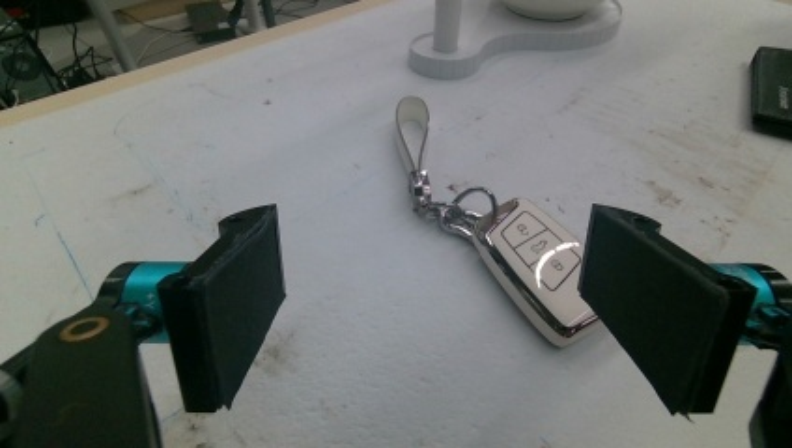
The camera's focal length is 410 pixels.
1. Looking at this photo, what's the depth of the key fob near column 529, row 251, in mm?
approximately 170 mm
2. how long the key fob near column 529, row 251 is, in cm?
approximately 6.4 cm
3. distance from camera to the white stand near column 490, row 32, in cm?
approximately 34.1 cm
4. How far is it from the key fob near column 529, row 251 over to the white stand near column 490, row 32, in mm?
approximately 245 mm
